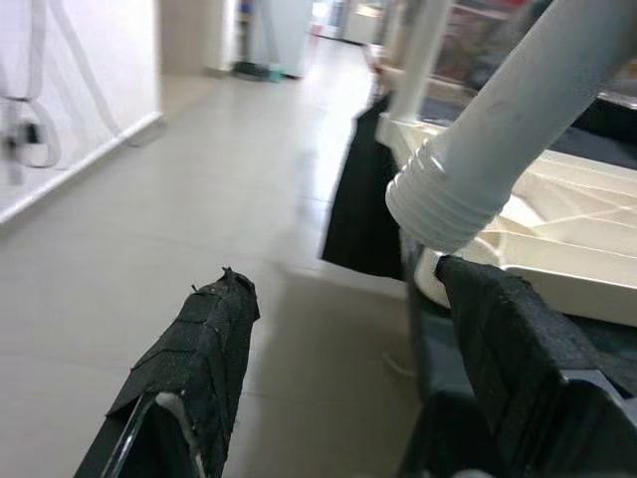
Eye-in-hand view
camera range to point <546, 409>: 6 cm.
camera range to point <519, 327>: 7 cm.
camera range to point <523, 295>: 8 cm.
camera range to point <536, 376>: 6 cm.
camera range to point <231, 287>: 9 cm.
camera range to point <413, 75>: 51 cm.
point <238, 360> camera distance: 8 cm.
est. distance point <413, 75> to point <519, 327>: 50 cm.
